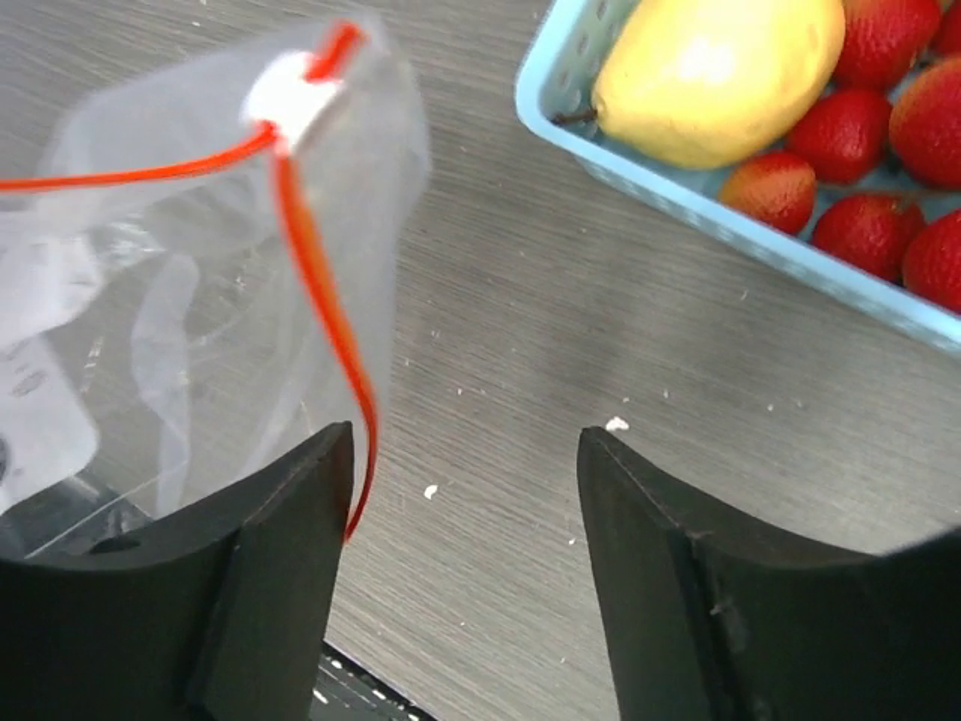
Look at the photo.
(1) How far are the pincers' tips from the red strawberry located at column 843, row 134? Answer in cm.
Solution: Approximately 18.8 cm.
(2) How much do the fingers need to go left or right to get in line with the light-blue basket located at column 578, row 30? Answer in cm.
Solution: 4.1 cm to the right.
(3) I need to center on the pale yellow fruit located at column 706, row 81. Shift left or right?
Solution: Right.
(4) Does the bag located at column 188, row 331 appear on the right-hand side relative to the gripper? Return a boolean.
Solution: False
(5) How far does the arm still need to advance before the fingertips are even with the light-blue basket? Answer in cm.
Solution: Approximately 14.7 cm.
